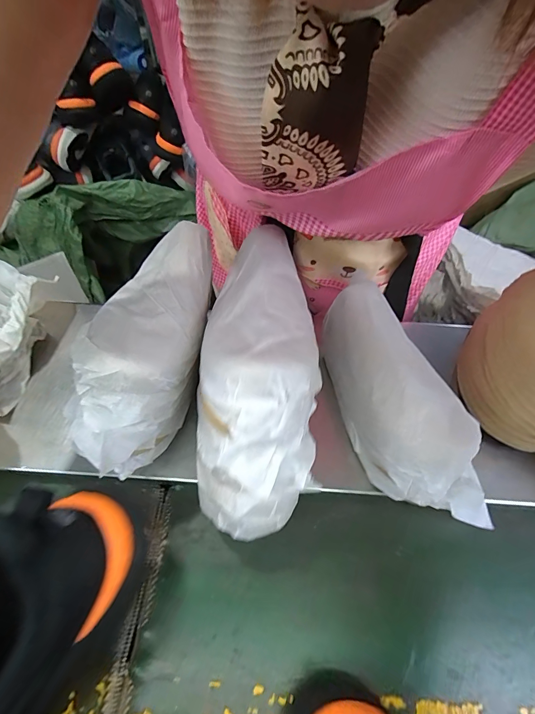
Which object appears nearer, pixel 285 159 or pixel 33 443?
pixel 285 159

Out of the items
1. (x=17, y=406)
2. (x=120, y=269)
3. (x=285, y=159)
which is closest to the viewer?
(x=285, y=159)

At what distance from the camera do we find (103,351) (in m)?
0.279

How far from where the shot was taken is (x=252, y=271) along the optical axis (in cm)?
33.5

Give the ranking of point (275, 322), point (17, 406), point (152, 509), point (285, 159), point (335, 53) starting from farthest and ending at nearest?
point (17, 406), point (152, 509), point (275, 322), point (285, 159), point (335, 53)

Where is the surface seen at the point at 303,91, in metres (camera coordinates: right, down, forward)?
(0.017, -0.128, 0.168)

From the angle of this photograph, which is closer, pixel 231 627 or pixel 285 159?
pixel 285 159

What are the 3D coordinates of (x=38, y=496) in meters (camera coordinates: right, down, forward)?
(-0.140, 0.085, 0.213)

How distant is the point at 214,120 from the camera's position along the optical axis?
21.4cm

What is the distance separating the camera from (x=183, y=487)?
38.1 centimetres

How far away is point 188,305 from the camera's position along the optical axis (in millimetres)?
333

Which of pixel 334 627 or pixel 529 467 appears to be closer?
pixel 334 627

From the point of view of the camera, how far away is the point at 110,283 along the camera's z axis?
100.4cm

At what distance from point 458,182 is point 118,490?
0.407 meters

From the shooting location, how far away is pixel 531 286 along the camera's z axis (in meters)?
0.395

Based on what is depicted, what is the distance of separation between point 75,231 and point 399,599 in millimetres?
931

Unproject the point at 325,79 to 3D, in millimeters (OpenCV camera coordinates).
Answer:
(26, -126, 158)

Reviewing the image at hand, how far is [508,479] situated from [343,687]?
0.257m

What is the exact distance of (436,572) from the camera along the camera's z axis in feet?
1.120

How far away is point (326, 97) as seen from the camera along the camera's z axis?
0.165m

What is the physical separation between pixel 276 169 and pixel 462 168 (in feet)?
0.347

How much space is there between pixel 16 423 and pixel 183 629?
28.1cm

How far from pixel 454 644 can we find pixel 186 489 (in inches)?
11.25
